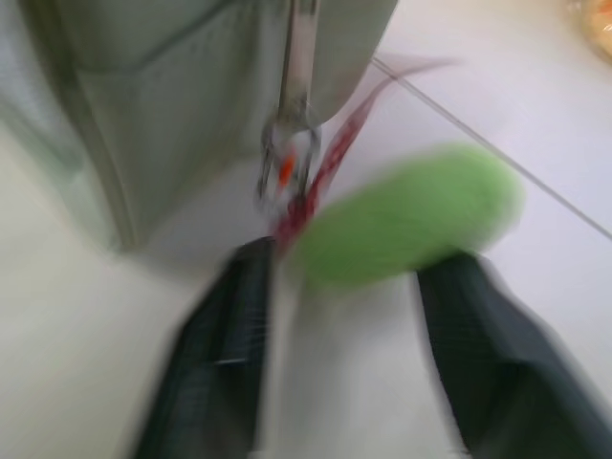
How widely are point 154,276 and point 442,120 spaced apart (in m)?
0.145

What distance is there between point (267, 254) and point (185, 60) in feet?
0.145

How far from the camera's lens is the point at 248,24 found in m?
0.083

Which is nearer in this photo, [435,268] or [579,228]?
[435,268]

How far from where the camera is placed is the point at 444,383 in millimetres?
78

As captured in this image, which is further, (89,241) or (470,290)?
(89,241)

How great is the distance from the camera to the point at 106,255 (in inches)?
4.40

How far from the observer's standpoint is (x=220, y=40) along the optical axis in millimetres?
81

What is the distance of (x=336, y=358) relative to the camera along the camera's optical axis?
0.340 ft

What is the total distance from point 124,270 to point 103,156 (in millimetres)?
43

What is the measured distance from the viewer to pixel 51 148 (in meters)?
0.088

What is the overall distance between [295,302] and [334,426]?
0.110 feet

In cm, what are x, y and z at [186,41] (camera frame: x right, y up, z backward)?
(-2.3, 3.7, -7.4)

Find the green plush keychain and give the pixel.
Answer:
(407, 216)

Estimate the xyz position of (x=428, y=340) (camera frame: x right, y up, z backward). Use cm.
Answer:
(2.7, -2.4, -8.1)

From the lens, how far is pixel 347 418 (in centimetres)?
9.5

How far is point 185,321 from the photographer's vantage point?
70mm

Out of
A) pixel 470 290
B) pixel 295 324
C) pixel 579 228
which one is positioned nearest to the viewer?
pixel 470 290
